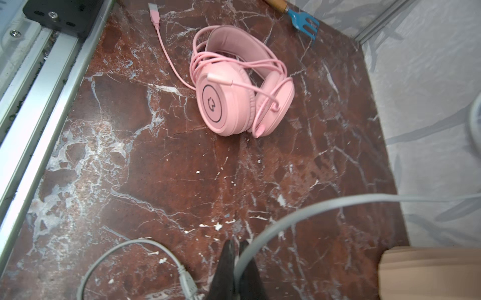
If a cloth were dragged sideways across the view toward the right, which would be the final one it met, the pink USB plug or the pink over-ear headphones? the pink over-ear headphones
Suppose a toy car drives from the pink USB plug straight to the photo's right side. Does it have to cross the middle of the photo? yes
If you pan a magnifier downward starting at the photo's top edge, which of the pink over-ear headphones or the pink USB plug does it pass over first? the pink USB plug
